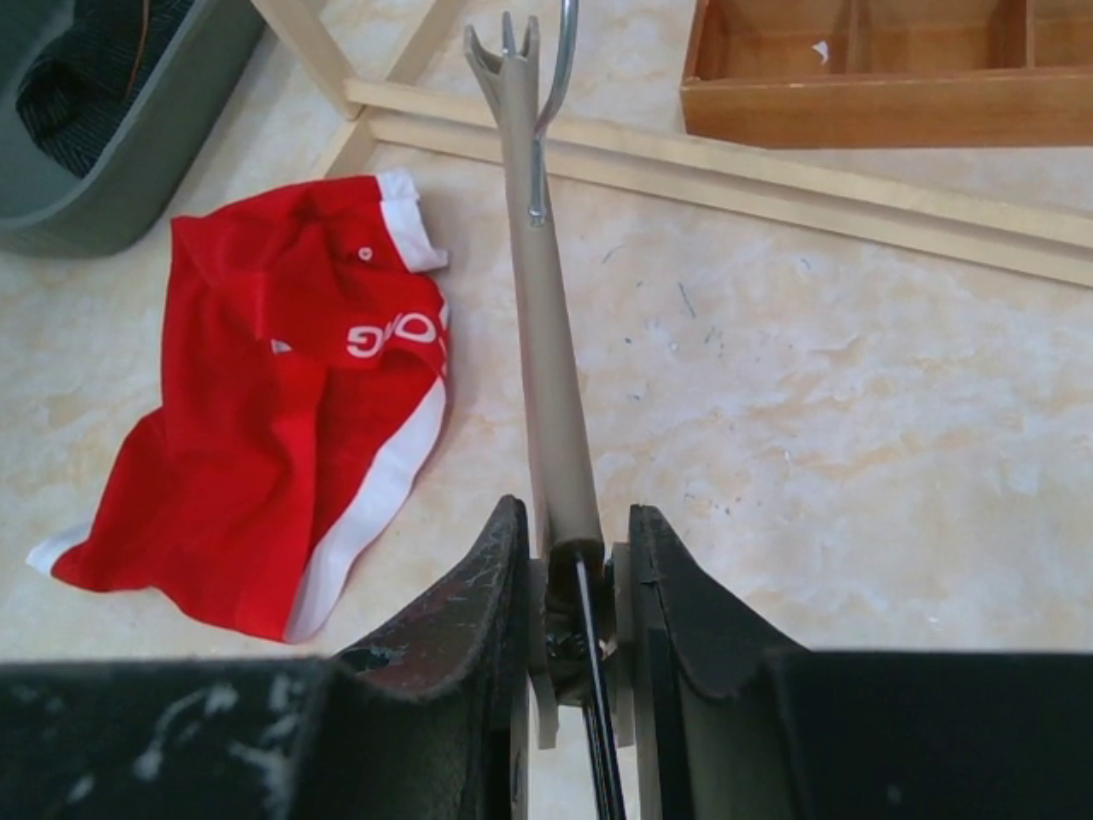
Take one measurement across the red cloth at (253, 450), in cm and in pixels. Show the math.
True span ≈ 25.8 cm
Edge pixels: (184, 612), (370, 177)
Span in the image = sqrt((370 - 184)^2 + (612 - 177)^2) = 473 px
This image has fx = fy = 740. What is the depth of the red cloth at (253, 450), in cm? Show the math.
Depth = focal length * true span / span in the image = 740 * 25.8 / 473 = 40.4 cm
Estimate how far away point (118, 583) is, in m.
0.411
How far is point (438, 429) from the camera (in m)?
0.404
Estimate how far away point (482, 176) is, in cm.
47.2
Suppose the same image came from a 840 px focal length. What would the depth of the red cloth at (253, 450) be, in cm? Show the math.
Depth = focal length * true span / span in the image = 840 * 25.8 / 473 = 45.8 cm
